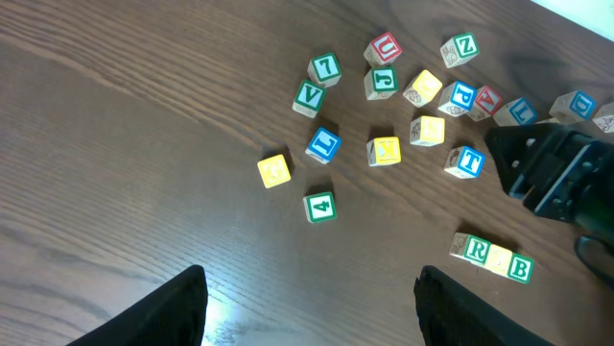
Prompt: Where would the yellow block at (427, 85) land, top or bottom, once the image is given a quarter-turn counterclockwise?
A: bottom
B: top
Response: B

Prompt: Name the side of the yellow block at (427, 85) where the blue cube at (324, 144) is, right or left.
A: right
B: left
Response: B

